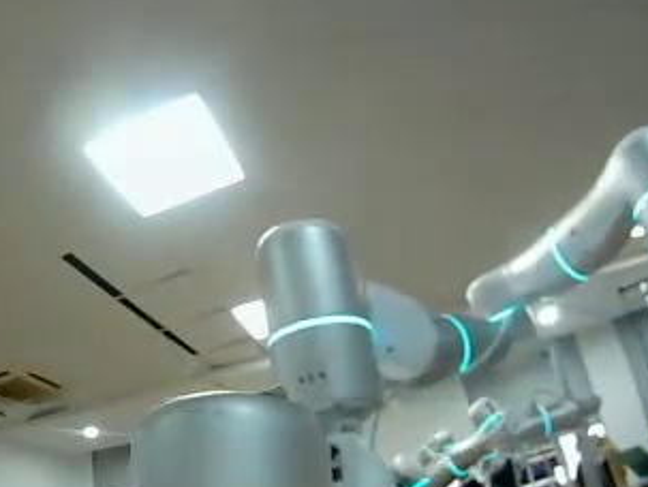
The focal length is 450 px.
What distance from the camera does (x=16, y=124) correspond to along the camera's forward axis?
163.6 cm

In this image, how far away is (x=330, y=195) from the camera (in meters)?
2.591

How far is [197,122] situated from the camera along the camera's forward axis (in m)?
1.918

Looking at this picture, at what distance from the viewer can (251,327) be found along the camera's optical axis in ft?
11.686

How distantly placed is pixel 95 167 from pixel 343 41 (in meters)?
1.292

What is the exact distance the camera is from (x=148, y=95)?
1.793 meters

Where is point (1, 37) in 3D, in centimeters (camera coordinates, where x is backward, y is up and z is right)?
(-130.3, 89.6, -115.7)

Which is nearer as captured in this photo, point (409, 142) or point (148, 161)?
point (148, 161)

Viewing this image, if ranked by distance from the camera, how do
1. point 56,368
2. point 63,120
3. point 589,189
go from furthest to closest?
point 56,368 → point 589,189 → point 63,120

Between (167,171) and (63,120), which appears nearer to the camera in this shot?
(63,120)

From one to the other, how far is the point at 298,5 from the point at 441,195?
1529 mm

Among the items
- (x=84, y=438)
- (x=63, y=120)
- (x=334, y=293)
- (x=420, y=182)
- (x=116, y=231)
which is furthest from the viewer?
(x=84, y=438)

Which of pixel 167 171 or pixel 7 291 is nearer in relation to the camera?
pixel 167 171

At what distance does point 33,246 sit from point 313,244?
243.5 centimetres

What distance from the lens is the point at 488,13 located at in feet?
5.968

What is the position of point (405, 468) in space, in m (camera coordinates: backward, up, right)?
(-1.527, -0.818, 0.332)

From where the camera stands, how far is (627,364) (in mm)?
4826

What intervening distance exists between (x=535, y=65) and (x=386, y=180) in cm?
111.1

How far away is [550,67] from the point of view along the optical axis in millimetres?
2100

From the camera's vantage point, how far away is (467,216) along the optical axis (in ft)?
9.876

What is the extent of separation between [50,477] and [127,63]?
211.48 inches

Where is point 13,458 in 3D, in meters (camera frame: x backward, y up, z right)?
(-4.076, -2.484, -3.735)

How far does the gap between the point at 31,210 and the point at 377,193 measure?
1.937m
